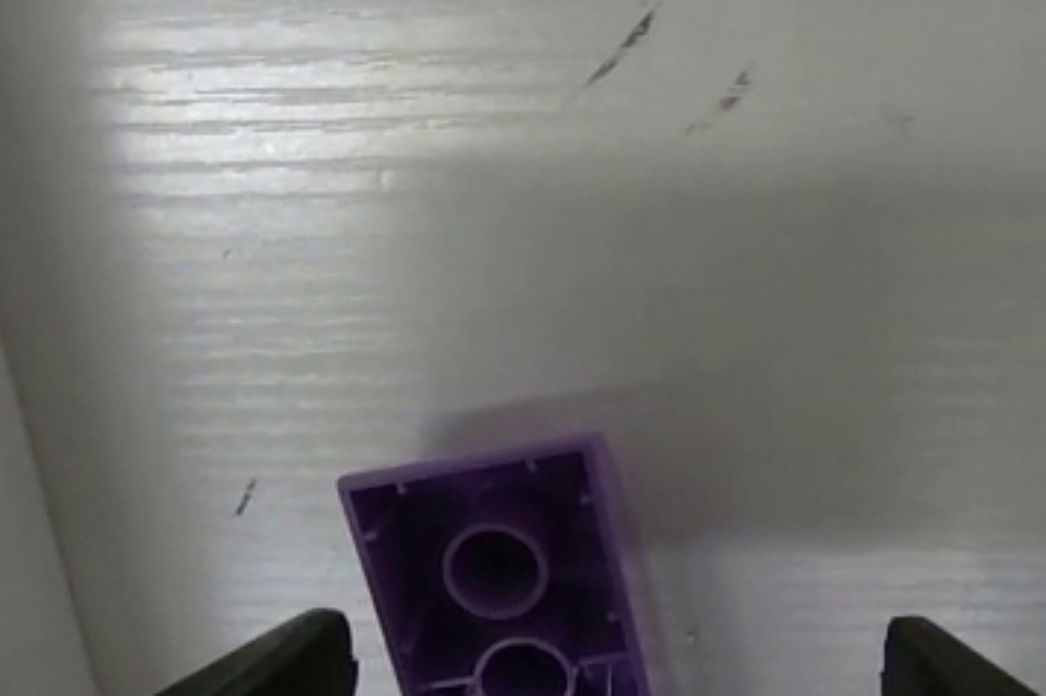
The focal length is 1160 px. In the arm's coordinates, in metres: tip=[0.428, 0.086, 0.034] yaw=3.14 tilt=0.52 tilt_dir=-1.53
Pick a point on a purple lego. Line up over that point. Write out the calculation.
Purple lego: at (492, 556)
Going straight down, the gripper lands at: (612, 638)
Gap right in the picture ≈ -0.015 m
Gap up in the picture ≈ 0.012 m
Picture right, in the arm's axes = (cos(yaw), sin(yaw)) = (cos(3.14), sin(3.14)) = (-1.000, 0.002)
Picture up, in the arm's axes = (-sin(yaw), cos(yaw)) = (-0.002, -1.000)
Move = gap right × picture right + gap up × picture up = -0.015 × (-1.000, 0.002) + 0.012 × (-0.002, -1.000) = (0.015, -0.012) m
New position = tip + move = (0.428, 0.086) + (0.015, -0.012) = (0.443, 0.074) m
Length of the move = √(0.015² + (-0.012)²) = 0.019 m
Lined up to begin with (within 0.02 m)? 0.019 < 0.02, so yes
